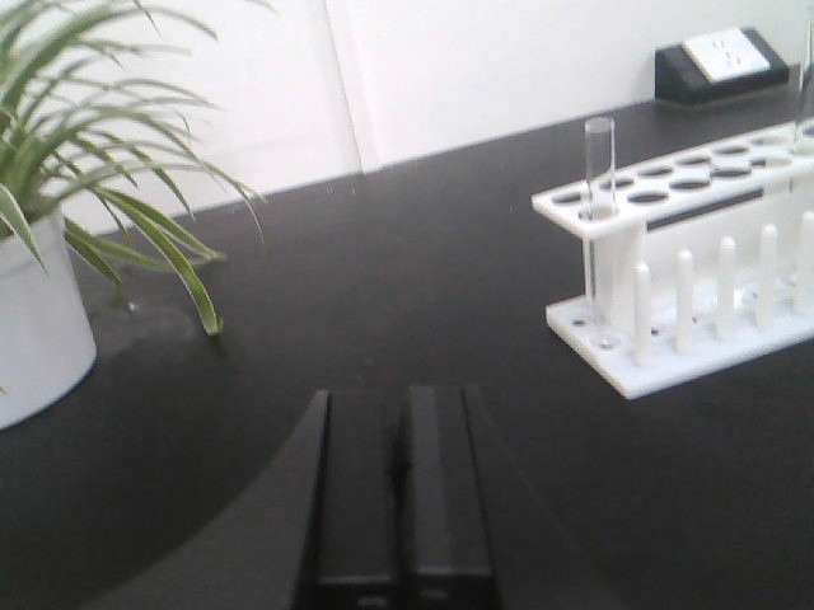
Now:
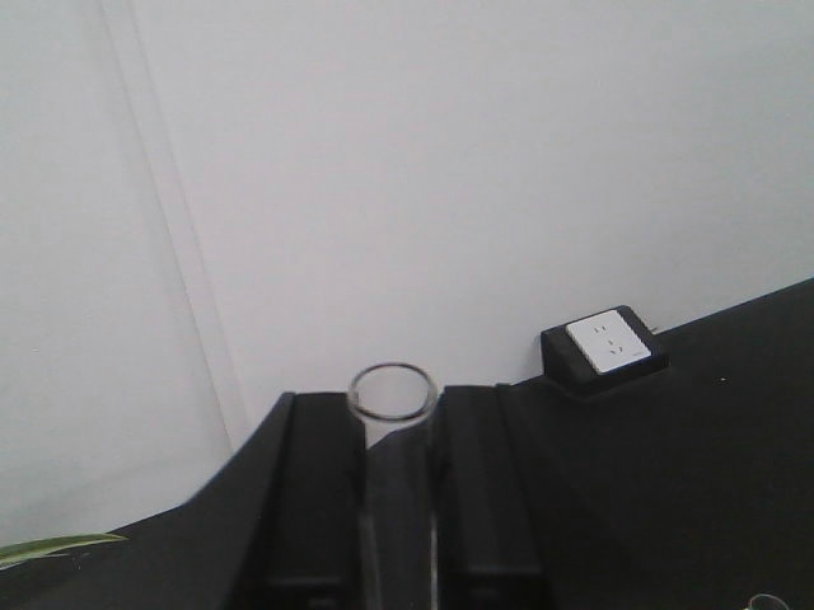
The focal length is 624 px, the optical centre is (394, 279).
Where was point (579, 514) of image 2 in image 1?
on the gripper
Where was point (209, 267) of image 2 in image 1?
out of view
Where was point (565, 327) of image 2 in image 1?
[682, 43]
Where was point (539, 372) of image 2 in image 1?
[650, 97]
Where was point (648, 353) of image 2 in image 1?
[766, 67]
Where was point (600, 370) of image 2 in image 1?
[714, 80]
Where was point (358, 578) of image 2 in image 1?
on the gripper
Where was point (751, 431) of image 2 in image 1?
out of view
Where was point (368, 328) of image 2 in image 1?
[480, 31]
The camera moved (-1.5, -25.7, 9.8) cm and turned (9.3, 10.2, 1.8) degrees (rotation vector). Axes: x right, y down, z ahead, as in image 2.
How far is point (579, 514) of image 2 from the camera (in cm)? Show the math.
Same point in image 1: it moves with the camera, so can't triangulate
Depth: about 8.6 cm
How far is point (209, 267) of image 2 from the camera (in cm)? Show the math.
Same point in image 1: out of view, so can't triangulate
Depth: about 70.6 cm
